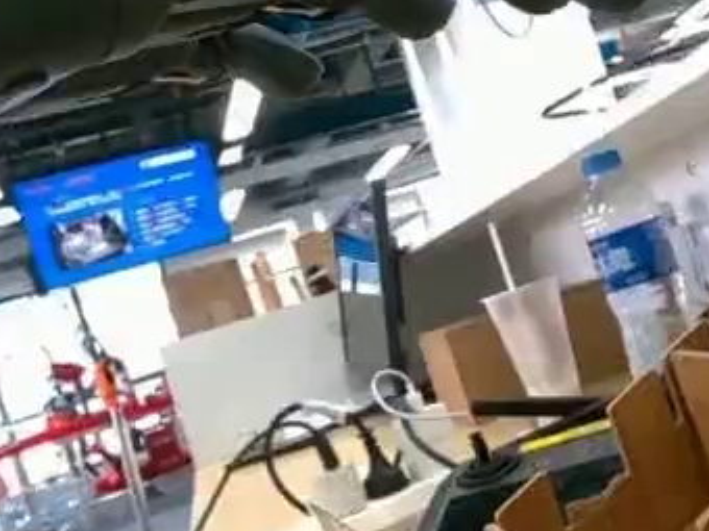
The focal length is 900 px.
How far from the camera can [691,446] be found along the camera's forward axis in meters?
0.285

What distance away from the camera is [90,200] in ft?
18.123

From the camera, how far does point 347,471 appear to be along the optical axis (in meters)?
0.659

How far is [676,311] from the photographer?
663 mm

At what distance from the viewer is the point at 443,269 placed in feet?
4.194

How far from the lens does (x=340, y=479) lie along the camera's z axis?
0.661 metres

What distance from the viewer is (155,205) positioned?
556.8 centimetres

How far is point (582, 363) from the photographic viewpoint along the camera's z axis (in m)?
0.934

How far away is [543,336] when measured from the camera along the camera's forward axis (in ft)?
3.018
